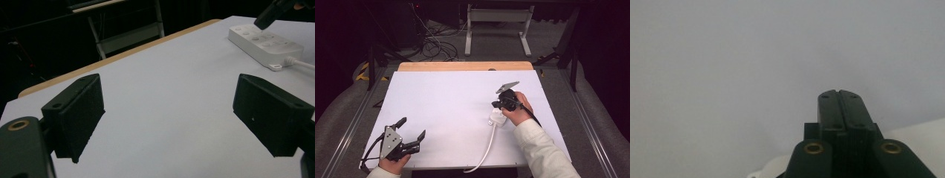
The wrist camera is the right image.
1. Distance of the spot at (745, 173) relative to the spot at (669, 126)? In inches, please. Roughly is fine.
Close to 3 inches.
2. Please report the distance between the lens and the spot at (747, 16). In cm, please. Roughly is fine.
The depth is 22 centimetres.
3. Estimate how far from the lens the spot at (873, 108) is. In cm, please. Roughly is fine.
Maybe 17 centimetres.
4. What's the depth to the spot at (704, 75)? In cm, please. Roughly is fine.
Its depth is about 20 centimetres.
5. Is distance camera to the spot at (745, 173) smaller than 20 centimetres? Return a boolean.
True
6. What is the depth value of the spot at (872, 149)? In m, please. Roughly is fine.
That's 0.07 metres.
